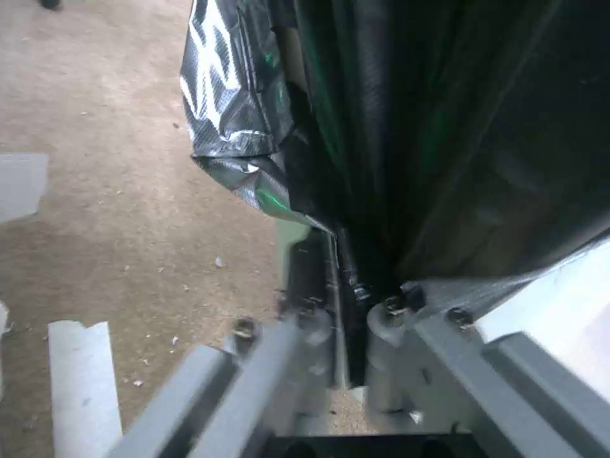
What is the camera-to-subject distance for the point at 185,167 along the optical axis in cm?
53.3
